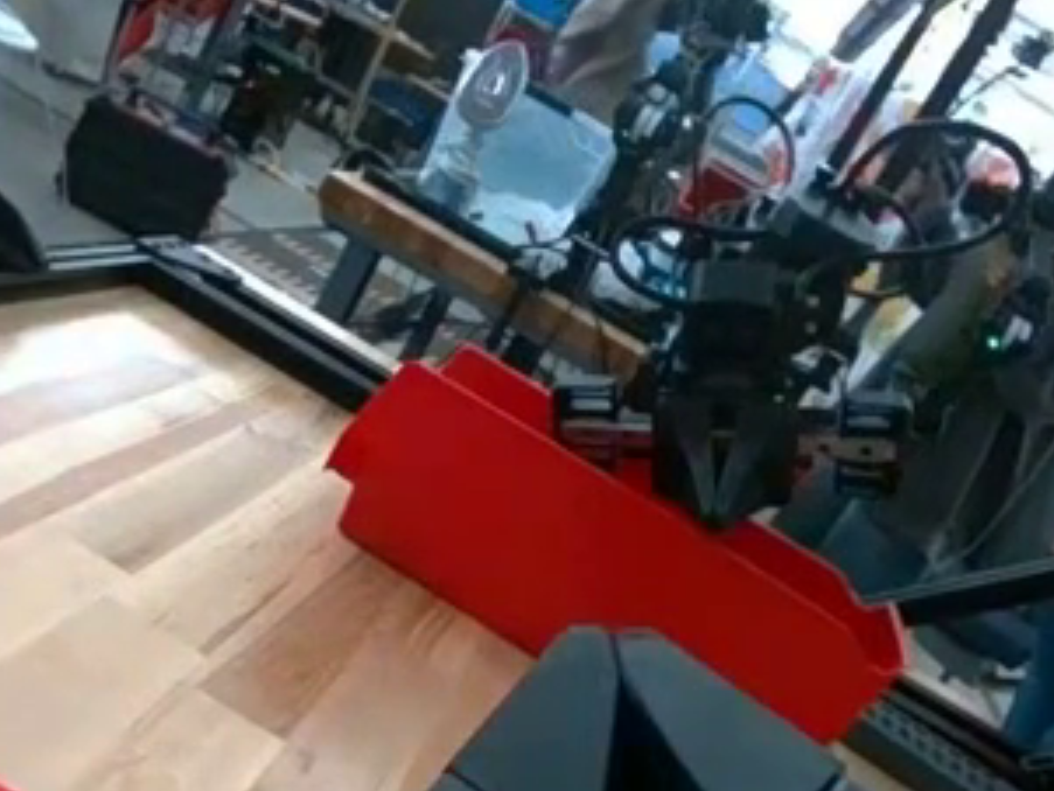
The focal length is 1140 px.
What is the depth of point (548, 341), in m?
1.83
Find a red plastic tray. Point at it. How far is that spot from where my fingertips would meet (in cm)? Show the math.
Where the fingertips would meet: at (624, 687), depth ≈ 11.0 cm
Red plastic tray: at (537, 537), depth ≈ 55.8 cm
Forward = object depth - fingertip depth = 55.8 - 11.0 = 44.8 cm
Right of the fingertips ≈ -0.1 cm
Down from the fingertips ≈ 0.4 cm
Distance = √(forward² + right² + down²) = √(44.8² + (-0.1)² + 0.4²) = 44.8 cm
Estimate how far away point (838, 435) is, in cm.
57.8
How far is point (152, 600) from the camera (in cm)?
45.1
